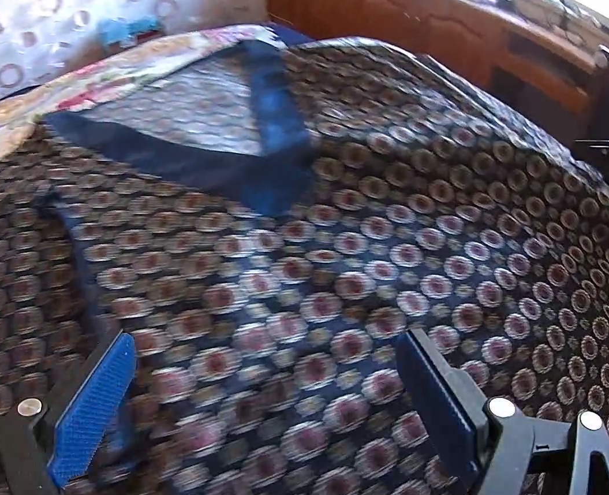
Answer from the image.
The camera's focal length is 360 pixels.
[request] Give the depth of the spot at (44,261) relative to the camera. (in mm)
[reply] 167 mm
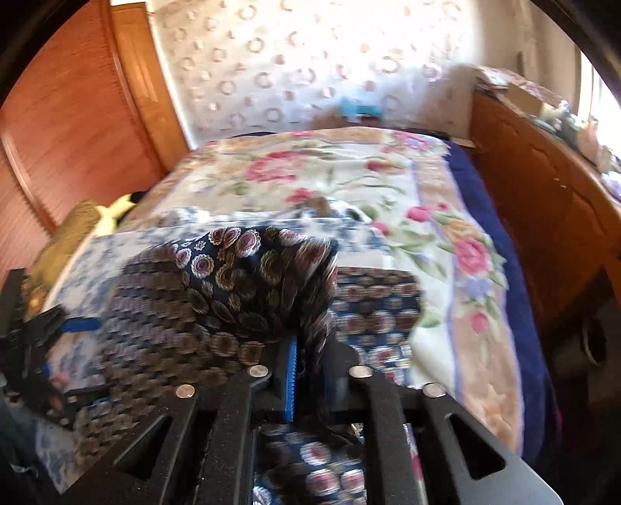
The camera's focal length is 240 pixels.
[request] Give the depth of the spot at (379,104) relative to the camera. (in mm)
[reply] 1401 mm
